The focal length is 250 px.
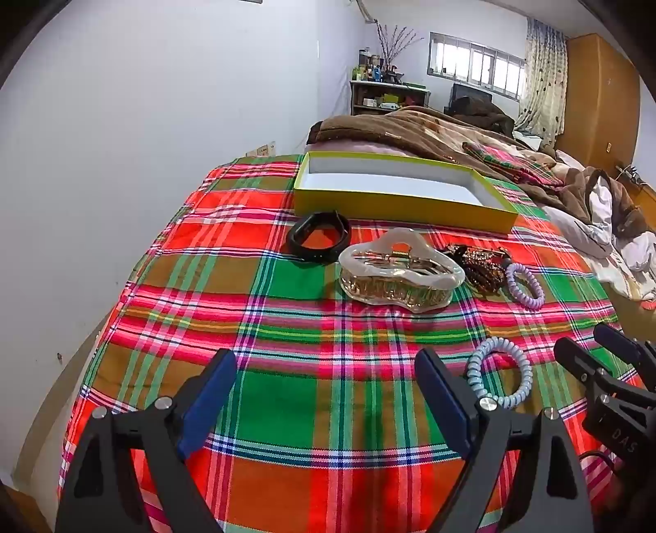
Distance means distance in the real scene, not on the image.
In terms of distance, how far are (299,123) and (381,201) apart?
152.6 centimetres

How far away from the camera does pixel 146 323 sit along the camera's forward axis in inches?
6.43

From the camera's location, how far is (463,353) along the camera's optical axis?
0.15 meters

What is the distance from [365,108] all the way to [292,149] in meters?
1.15

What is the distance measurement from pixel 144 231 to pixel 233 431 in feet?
3.08

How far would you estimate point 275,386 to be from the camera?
13.7cm

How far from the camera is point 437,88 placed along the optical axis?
181.5 cm

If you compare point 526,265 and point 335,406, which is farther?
point 526,265

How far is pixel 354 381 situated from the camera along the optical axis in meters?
0.14

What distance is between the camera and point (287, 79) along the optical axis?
1.12 m

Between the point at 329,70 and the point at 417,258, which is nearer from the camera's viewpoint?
the point at 417,258

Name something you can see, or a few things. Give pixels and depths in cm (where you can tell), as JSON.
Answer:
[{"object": "black band", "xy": [319, 238]}, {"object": "open yellow box", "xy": [394, 205], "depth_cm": 25.2}, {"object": "pale blue coil hair tie", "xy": [500, 371]}, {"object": "plaid cloth", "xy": [287, 312], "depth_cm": 17.9}, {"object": "purple coil hair tie", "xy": [526, 285]}]

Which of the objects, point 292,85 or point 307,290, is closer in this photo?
point 307,290

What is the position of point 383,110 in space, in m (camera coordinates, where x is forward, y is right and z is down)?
(1.932, 0.558, -1.625)

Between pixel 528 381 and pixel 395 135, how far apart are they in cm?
62.0

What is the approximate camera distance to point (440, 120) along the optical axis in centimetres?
95.8

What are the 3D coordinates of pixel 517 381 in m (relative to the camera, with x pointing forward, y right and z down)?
(0.128, 0.135, 0.069)

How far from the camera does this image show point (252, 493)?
0.09 meters
